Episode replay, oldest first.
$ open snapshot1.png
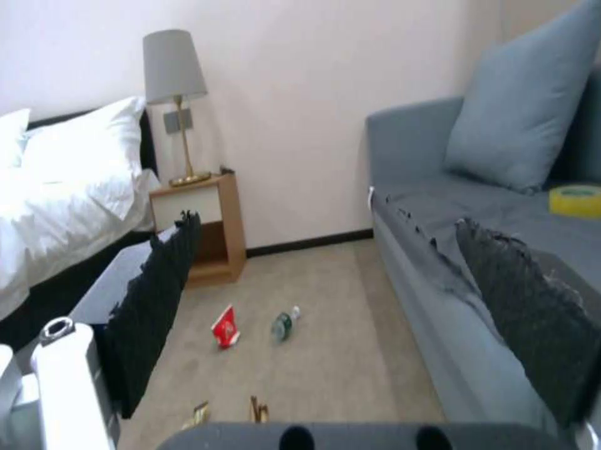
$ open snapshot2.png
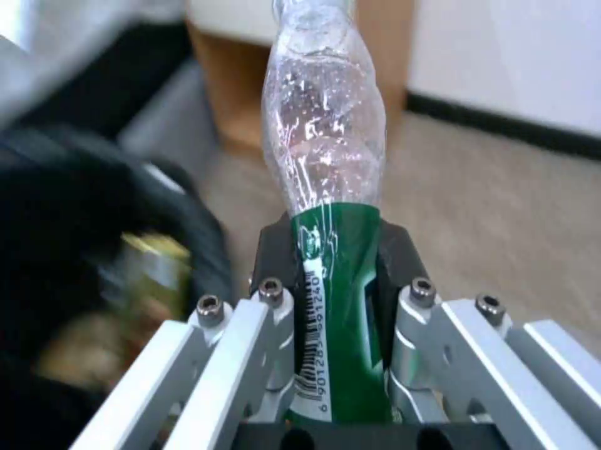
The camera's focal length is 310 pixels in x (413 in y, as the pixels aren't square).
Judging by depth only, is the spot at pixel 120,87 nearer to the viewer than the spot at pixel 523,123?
yes

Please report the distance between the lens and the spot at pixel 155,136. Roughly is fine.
Somewhere near 2 feet.

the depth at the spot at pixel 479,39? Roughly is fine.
Looks like 2 feet.

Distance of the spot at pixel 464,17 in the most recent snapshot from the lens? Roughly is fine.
Its depth is about 2 feet.

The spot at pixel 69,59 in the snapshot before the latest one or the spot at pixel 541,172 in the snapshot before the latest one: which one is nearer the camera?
It looks like the spot at pixel 541,172 in the snapshot before the latest one is nearer.

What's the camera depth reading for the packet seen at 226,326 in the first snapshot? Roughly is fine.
The depth is 4 feet.

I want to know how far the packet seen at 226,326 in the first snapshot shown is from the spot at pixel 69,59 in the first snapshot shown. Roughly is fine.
6 feet

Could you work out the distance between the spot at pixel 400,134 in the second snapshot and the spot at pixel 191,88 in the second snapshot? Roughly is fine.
Close to 2 feet.

